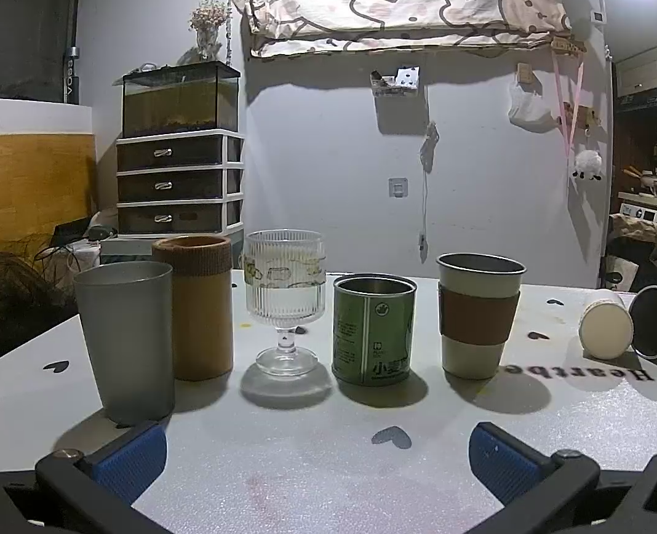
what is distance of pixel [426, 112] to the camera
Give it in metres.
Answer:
about 1.248 metres
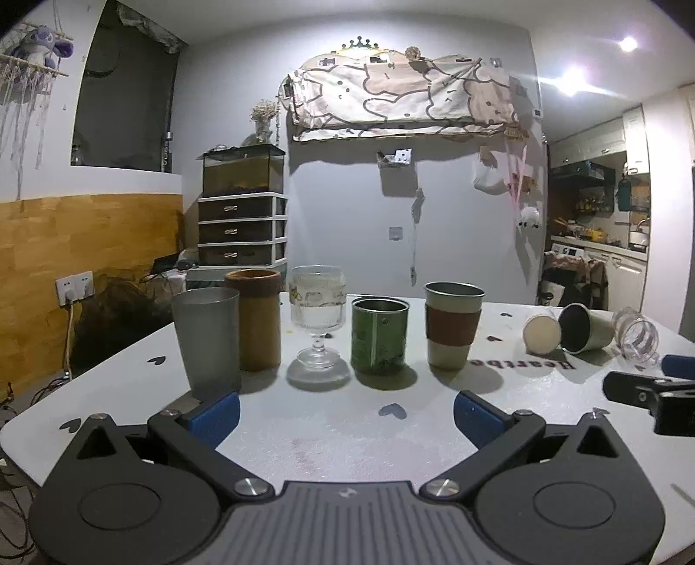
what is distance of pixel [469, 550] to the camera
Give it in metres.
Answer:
about 0.042 metres
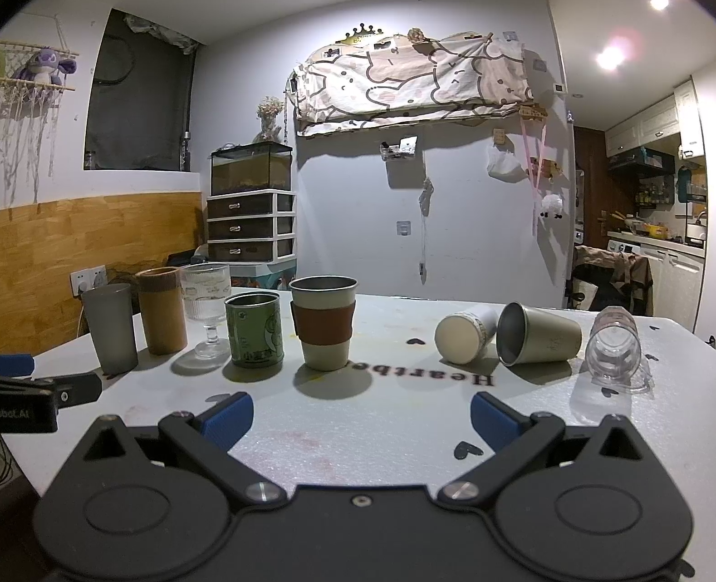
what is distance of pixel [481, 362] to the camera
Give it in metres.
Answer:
about 0.407 metres
